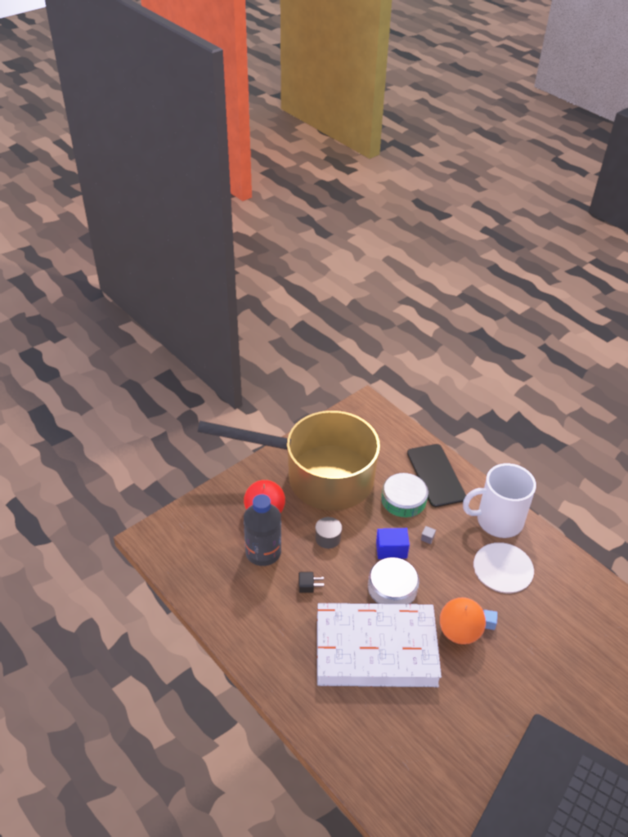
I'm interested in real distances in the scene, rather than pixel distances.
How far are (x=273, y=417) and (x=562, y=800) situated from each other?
5.565ft

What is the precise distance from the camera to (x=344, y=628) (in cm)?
138.8

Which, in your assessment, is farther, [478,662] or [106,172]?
[106,172]

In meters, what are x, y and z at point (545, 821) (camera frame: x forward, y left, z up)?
(1.202, -0.324, -0.563)

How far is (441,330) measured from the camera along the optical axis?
3077 millimetres

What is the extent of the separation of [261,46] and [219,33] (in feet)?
5.549

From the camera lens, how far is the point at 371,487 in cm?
162.5

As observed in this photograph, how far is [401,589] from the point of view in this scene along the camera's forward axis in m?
1.439

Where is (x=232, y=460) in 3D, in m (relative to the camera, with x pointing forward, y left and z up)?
(2.618, 0.248, -0.128)

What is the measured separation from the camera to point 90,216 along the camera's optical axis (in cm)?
294.9

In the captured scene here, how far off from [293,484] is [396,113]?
124.16 inches

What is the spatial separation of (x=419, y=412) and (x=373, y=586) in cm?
139.2

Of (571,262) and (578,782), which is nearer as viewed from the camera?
(578,782)

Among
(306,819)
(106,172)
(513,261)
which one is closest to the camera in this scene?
(306,819)

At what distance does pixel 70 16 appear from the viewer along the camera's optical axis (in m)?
2.396

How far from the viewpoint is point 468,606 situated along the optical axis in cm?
138.0

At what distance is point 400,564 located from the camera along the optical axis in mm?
1475

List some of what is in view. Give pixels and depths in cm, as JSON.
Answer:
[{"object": "cube", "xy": [428, 534], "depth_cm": 154.0}, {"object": "mug", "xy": [501, 509], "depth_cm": 151.1}]
